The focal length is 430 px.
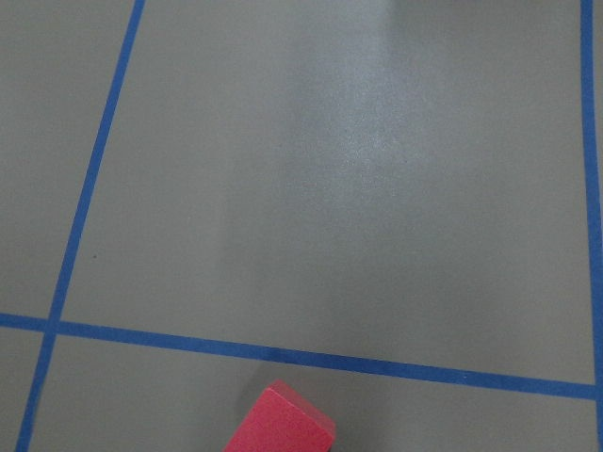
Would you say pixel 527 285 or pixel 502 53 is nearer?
pixel 527 285

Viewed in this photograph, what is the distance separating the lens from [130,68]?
0.389 metres

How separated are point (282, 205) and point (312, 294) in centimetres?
7.4

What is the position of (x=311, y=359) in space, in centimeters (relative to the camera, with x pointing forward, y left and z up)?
(31.5, -0.7, -9.8)

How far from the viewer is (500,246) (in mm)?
326

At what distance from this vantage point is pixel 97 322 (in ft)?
1.091

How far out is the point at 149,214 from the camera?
0.352m

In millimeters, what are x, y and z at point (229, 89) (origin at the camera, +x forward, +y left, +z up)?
(376, 63, 116)

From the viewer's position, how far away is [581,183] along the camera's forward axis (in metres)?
0.334

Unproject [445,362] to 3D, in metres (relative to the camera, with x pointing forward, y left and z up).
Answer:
(0.308, -0.102, -0.098)

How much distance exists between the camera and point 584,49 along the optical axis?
0.361 metres

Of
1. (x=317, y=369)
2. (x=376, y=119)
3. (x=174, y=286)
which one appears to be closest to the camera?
(x=317, y=369)

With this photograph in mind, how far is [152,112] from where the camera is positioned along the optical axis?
37.6 centimetres

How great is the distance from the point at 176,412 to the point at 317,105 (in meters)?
0.263

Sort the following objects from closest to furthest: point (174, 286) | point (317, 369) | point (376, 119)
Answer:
point (317, 369)
point (174, 286)
point (376, 119)

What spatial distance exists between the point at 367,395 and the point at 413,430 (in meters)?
0.037

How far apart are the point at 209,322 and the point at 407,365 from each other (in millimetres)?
148

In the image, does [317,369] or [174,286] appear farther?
[174,286]

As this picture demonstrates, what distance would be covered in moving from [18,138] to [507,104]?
0.417 meters

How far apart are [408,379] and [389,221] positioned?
116 mm

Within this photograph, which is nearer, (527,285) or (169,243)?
(527,285)

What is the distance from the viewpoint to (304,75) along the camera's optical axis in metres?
0.374

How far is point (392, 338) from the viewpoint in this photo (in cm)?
31.5
